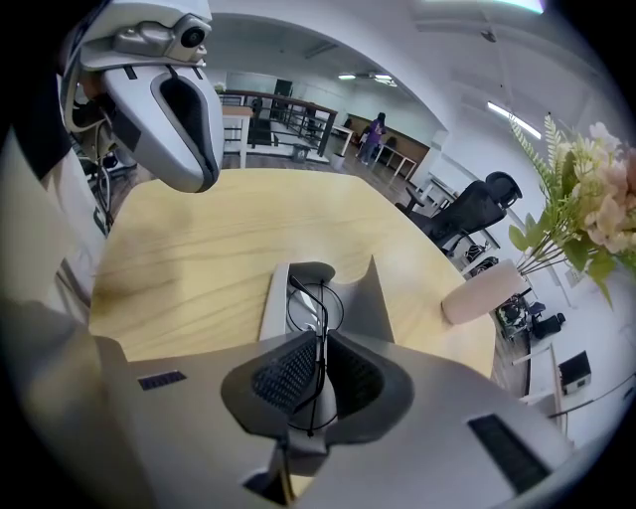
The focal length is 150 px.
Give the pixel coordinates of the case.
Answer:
(374, 298)

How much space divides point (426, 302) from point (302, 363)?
8.45 inches

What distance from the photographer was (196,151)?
0.225 ft

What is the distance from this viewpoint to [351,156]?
13.074 feet

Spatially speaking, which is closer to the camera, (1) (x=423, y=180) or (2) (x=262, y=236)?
(2) (x=262, y=236)

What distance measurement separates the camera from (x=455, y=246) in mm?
1037

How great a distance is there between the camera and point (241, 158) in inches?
58.07

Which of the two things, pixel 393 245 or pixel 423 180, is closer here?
pixel 393 245

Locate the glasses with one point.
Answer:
(315, 307)

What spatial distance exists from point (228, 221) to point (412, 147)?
5791 mm

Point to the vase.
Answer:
[481,291]

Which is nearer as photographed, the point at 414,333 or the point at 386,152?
the point at 414,333

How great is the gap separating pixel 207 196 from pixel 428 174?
5.425 metres

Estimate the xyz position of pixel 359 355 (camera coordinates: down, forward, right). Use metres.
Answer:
(0.051, 0.070, 0.019)

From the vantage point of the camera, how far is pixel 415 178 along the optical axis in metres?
4.028

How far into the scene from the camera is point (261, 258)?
163 millimetres

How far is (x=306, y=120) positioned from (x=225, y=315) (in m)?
4.250

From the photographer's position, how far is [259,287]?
5.57 inches

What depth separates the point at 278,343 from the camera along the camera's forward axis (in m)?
0.082

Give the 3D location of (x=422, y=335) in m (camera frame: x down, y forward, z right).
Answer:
(0.102, 0.164, 0.131)
